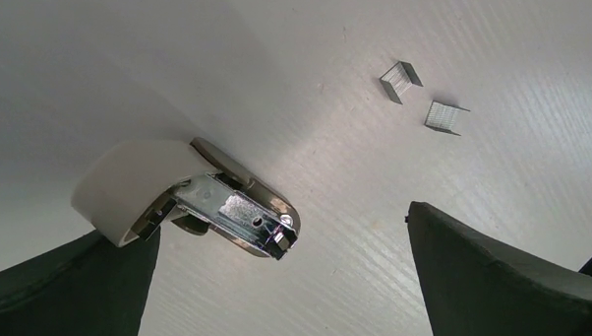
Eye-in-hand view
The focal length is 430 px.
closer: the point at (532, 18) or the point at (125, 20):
point at (125, 20)
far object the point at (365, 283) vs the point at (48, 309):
point at (365, 283)
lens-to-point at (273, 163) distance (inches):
7
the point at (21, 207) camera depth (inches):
6
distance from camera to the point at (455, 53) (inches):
8
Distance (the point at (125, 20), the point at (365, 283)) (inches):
7
